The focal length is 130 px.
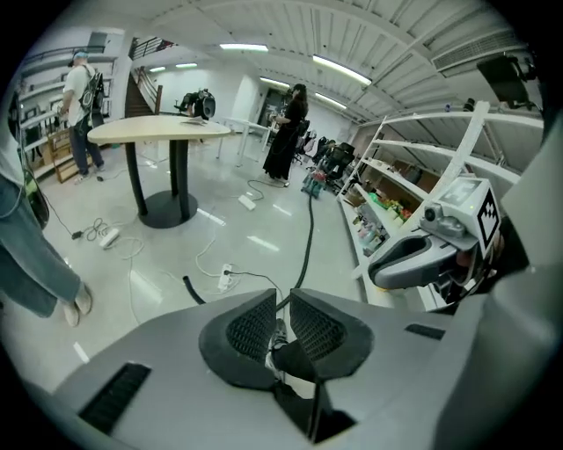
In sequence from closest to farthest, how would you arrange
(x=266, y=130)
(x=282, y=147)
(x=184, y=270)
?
(x=184, y=270), (x=282, y=147), (x=266, y=130)

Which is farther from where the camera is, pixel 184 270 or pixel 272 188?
pixel 272 188

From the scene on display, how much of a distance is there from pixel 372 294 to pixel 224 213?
1586mm

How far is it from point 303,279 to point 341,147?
2.87 m

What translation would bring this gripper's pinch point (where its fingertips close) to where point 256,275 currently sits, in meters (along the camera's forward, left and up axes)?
(0.827, 0.203, -0.326)

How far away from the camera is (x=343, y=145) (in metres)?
2.52

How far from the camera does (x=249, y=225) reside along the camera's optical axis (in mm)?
1291

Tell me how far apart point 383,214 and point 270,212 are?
134.8cm

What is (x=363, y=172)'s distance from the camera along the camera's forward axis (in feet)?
10.40

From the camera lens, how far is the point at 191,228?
1005 millimetres

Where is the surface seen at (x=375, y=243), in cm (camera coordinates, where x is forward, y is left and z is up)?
(146.9, -115.6, -24.6)

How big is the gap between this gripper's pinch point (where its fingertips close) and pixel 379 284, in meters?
0.12

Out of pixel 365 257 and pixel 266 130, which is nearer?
pixel 365 257

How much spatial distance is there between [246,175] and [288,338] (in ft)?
7.28

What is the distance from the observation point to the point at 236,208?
1.40 m

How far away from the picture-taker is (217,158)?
7.472 ft

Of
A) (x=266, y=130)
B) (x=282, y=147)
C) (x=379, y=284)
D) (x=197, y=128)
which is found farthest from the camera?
(x=266, y=130)

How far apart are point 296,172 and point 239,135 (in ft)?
11.72

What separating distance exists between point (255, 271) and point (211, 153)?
2.65 m

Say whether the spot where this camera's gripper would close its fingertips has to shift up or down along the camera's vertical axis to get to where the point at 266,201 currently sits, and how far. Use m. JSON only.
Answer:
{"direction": "up", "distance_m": 0.353}

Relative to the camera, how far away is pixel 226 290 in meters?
0.77

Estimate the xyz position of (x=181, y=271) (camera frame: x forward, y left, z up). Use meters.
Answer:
(0.737, 0.673, -0.313)

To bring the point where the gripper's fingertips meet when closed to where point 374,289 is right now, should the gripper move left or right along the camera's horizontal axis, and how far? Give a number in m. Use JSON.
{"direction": "right", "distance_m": 0.814}

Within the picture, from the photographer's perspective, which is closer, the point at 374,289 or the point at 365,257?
the point at 374,289

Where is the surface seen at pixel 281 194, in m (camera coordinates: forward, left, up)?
(2.048, 0.028, 0.464)

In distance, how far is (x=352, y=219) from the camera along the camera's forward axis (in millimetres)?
1923

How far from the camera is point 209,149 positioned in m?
2.50
